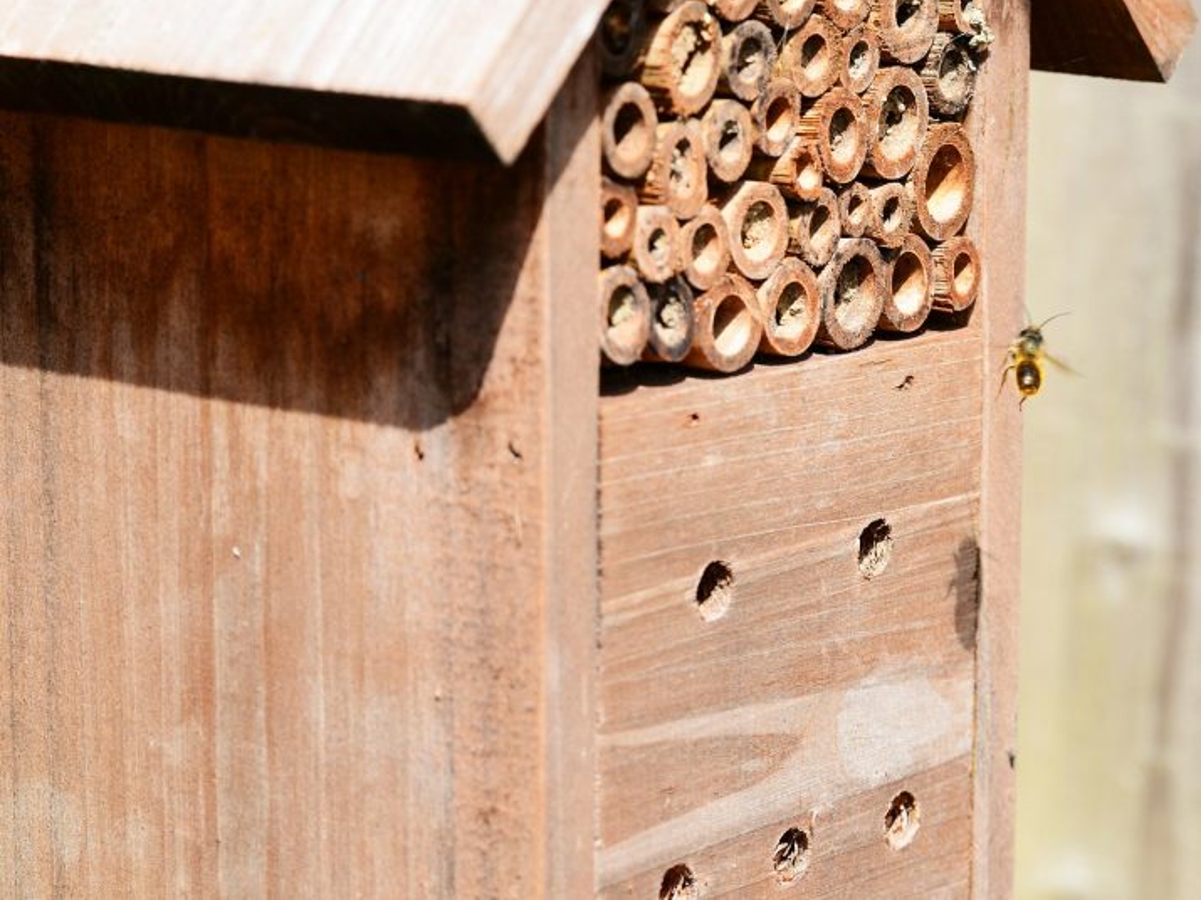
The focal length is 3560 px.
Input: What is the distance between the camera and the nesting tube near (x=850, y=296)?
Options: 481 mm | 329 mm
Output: 481 mm
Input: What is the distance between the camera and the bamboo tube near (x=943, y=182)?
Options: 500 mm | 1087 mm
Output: 500 mm
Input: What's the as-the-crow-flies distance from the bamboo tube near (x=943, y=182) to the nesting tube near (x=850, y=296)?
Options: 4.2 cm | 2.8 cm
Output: 2.8 cm
